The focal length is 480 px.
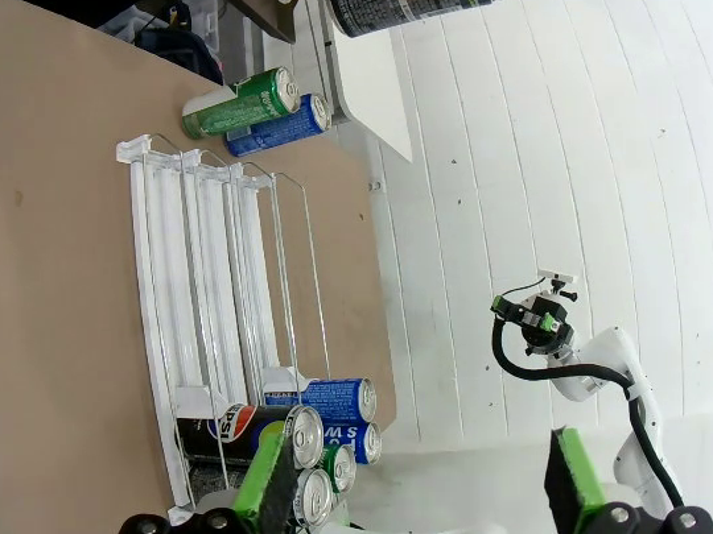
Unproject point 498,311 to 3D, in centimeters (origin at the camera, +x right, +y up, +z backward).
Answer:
(24.8, -7.7, -81.1)

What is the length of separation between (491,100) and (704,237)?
3.474 ft

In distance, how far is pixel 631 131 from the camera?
1.697 metres

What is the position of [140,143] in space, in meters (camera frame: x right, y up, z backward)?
(-0.206, 0.121, -0.418)

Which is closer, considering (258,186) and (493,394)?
(258,186)

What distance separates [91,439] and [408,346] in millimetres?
1745

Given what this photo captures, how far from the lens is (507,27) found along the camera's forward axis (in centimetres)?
188.3

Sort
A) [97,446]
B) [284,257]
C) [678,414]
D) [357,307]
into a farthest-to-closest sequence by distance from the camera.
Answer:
[678,414] > [357,307] > [284,257] > [97,446]

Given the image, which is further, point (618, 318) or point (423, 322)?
point (423, 322)

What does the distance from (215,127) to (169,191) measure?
99 millimetres

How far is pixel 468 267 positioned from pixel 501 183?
0.369 m

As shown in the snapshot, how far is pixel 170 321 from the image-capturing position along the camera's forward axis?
444 mm

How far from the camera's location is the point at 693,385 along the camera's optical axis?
1.565 meters

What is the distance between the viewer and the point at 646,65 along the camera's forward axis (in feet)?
5.490

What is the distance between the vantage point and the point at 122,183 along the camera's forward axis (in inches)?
16.33

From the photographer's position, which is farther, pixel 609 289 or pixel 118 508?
pixel 609 289

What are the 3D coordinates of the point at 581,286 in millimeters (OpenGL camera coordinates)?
(891, -70, -1759)

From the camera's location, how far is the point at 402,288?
2.030m

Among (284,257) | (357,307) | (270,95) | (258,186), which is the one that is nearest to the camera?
(270,95)

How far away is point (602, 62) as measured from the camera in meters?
1.740

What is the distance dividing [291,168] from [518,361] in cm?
143.2

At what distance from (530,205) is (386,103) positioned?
2.647ft

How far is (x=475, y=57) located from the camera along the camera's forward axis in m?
1.928
